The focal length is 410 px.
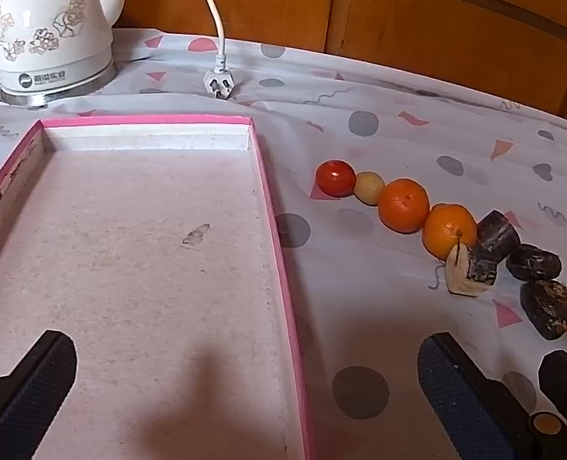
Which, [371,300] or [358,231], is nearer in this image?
[371,300]

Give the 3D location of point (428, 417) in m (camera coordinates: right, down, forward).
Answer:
(0.077, 0.097, 0.188)

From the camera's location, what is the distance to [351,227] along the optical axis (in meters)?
0.297

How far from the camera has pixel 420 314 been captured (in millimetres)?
242

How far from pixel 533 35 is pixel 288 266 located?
0.514 metres

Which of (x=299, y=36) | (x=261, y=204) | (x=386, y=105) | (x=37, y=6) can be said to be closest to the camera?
(x=261, y=204)

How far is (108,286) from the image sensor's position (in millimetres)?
218

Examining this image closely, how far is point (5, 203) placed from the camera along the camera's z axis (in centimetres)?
24.3

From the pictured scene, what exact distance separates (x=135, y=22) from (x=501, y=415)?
59.6 centimetres

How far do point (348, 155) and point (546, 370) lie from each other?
273mm

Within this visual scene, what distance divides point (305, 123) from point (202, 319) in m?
0.233

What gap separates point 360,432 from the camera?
0.586 feet

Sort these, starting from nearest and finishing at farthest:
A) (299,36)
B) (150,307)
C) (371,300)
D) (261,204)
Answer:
1. (150,307)
2. (371,300)
3. (261,204)
4. (299,36)

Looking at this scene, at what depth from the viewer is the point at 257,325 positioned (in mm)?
215

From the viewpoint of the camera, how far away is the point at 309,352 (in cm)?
21.0

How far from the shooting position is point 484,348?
0.751 feet

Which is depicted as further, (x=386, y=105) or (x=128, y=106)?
(x=386, y=105)

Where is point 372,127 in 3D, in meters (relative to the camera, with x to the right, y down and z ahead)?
(0.092, -0.103, 0.404)

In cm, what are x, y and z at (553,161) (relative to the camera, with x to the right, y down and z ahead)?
(32.5, -7.7, 40.9)

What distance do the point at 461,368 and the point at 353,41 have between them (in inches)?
20.08

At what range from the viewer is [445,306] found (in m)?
0.252

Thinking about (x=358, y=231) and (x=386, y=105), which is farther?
(x=386, y=105)

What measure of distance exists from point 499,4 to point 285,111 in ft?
1.175
